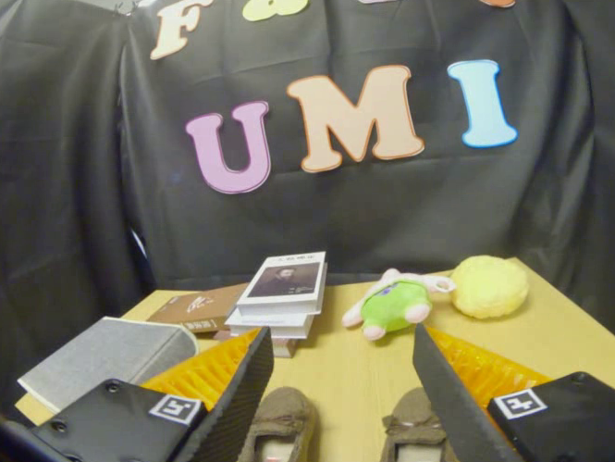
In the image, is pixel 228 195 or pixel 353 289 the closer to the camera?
pixel 353 289

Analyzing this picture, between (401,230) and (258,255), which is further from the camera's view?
(258,255)

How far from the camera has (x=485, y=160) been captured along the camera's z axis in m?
0.742

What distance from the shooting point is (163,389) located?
8.6 cm

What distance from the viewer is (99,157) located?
85.7 centimetres

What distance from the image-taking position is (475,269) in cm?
54.3

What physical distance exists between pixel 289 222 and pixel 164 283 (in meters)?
0.590

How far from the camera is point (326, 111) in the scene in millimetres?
824

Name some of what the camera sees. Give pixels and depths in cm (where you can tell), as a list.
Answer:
- yellow ball [488,287]: 48.9 cm
- grey storage box [106,359]
- green plush toy [395,304]: 51.1 cm
- worktop [351,373]: 46.9 cm

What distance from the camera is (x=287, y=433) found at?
0.945 feet

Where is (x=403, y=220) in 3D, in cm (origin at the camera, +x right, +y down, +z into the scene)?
(28.8, -3.4, 88.0)

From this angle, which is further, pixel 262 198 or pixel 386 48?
pixel 262 198

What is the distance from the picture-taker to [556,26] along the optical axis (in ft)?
1.589

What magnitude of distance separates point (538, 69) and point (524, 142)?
0.285 metres

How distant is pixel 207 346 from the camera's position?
1.977 ft

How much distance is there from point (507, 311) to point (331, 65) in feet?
2.842

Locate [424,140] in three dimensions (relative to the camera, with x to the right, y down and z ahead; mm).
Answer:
(329, -298, 787)

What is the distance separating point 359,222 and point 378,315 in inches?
17.74
